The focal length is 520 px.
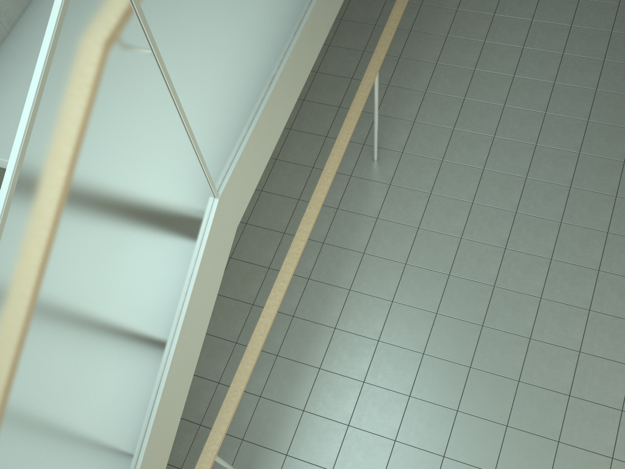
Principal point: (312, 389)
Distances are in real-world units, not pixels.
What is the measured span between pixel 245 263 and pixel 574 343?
2.41 m

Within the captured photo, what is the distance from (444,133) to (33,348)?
3796mm

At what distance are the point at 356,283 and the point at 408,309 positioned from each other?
0.43 meters

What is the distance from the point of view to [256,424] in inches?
139

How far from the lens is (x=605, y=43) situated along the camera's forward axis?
4259 millimetres

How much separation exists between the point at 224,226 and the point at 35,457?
1.23 m

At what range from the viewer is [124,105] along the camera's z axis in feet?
4.87

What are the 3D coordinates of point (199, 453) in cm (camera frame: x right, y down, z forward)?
(-77, 43, 351)

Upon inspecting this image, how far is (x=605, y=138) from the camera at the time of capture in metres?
3.97

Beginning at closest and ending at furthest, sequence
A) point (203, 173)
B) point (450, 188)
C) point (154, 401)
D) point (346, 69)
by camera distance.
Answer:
point (203, 173), point (154, 401), point (450, 188), point (346, 69)

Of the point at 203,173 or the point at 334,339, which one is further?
the point at 334,339

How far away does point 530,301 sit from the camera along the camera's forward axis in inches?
142

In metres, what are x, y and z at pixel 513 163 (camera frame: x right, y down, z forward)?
(1.54, -1.73, 3.98)

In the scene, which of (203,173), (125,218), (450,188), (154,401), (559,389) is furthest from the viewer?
(450,188)

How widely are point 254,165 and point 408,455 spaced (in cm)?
196

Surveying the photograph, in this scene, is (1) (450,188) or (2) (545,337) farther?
(1) (450,188)

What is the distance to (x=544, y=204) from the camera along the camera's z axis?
12.6 feet

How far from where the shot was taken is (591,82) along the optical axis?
13.6ft

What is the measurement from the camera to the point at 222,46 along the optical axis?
1862mm

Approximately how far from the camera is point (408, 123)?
422 centimetres

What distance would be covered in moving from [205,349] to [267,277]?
72 cm

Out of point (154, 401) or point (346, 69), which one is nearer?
point (154, 401)

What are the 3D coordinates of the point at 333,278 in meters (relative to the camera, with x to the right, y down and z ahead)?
(0.16, -0.82, 3.83)
